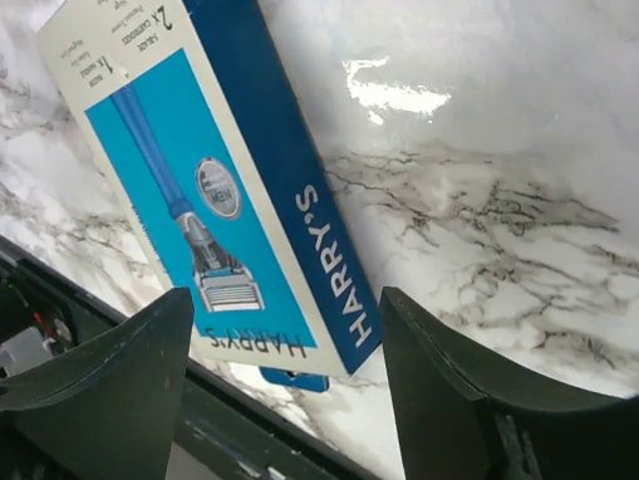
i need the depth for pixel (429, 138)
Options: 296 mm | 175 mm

175 mm

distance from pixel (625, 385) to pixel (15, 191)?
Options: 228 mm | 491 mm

491 mm

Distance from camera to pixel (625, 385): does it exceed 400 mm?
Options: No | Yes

No

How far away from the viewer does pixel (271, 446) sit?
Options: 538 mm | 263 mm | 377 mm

377 mm

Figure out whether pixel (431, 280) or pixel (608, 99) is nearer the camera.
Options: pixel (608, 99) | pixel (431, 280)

pixel (608, 99)

